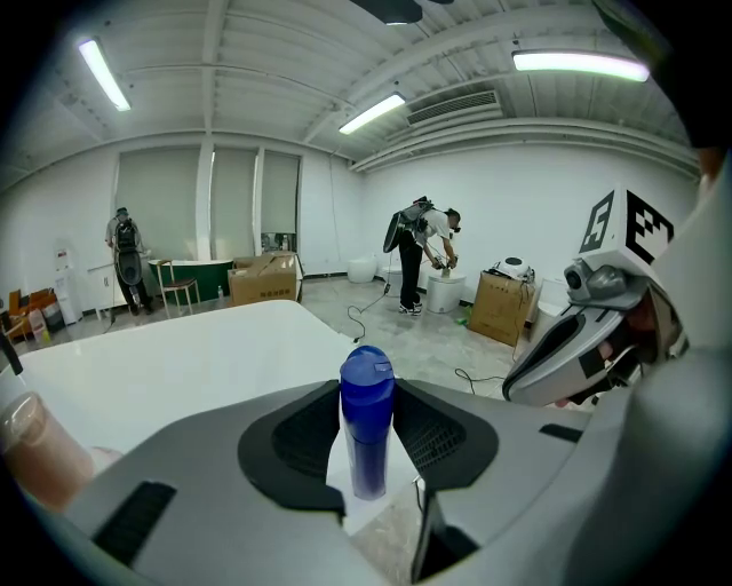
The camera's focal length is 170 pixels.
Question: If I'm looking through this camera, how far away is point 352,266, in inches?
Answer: 136.3

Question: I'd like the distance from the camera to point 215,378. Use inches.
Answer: 12.5

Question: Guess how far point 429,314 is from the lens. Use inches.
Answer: 86.9

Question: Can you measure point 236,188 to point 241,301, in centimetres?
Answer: 229.9

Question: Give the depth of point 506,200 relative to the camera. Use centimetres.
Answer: 179.4

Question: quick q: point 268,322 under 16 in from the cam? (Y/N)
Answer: N

